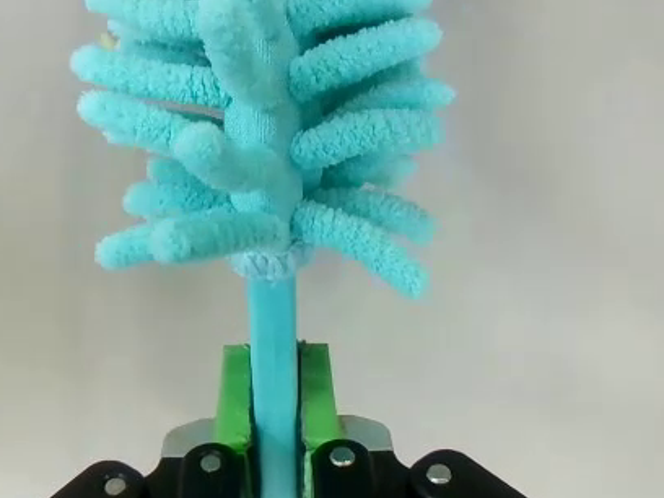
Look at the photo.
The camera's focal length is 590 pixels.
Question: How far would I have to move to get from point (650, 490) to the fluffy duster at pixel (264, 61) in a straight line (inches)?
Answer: Close to 14.1 inches.

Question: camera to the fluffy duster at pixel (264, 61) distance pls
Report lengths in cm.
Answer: 10.4 centimetres or so.

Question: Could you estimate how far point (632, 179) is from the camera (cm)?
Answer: Close to 23.3 centimetres.

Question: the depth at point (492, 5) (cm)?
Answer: Close to 19.9 centimetres.

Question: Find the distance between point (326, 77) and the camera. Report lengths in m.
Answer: It's about 0.110 metres away.

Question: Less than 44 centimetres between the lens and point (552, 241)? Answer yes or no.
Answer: Yes.

